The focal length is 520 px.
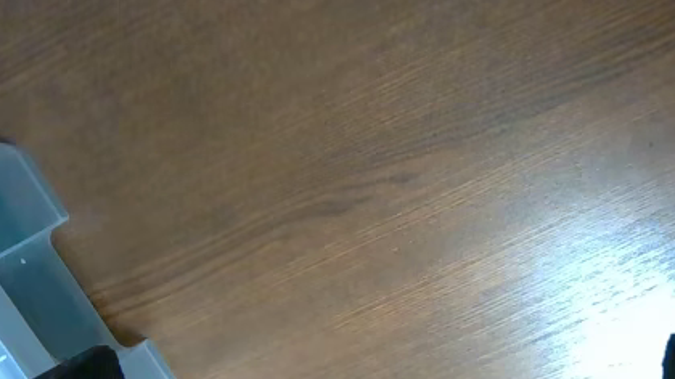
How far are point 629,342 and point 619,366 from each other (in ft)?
0.07

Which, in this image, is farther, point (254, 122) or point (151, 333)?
point (151, 333)

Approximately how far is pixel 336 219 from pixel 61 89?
0.684 feet

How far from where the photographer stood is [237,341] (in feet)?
1.28

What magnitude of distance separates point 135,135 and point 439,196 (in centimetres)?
21.6

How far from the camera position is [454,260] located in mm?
373

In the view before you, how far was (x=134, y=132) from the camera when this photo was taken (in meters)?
0.37

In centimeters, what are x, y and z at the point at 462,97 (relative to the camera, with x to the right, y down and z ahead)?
(8.6, -6.4, 35.5)

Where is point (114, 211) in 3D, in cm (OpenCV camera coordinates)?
(-15.7, 1.5, 37.9)

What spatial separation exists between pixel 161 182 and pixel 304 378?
6.99 inches

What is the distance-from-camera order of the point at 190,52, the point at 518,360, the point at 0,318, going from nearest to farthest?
the point at 0,318 < the point at 190,52 < the point at 518,360

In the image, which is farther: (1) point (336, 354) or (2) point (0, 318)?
(1) point (336, 354)

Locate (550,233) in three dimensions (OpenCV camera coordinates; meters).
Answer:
(0.154, 0.032, 0.367)

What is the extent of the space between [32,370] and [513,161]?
308 mm

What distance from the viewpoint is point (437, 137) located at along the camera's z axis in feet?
1.18

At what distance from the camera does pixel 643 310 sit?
37.3 centimetres

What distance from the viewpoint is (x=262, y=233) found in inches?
14.83

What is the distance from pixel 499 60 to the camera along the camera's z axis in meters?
0.35

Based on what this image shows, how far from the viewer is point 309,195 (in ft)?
1.22

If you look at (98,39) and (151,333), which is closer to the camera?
(98,39)

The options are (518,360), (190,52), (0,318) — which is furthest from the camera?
(518,360)

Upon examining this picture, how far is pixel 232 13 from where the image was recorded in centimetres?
35.4

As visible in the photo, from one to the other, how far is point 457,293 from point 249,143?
0.18 m
